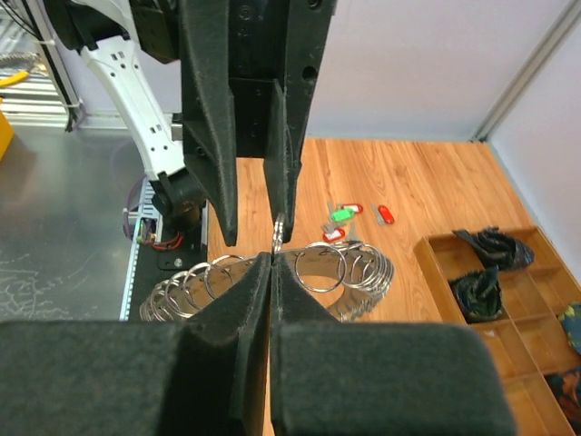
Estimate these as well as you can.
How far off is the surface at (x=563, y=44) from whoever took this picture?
74.1 centimetres
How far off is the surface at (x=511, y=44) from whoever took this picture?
76.2 centimetres
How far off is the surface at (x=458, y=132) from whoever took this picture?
95.8 centimetres
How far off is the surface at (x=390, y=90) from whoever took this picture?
82.8 centimetres
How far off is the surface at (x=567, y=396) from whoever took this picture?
49.5 centimetres
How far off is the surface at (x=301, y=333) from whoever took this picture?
3.3 centimetres
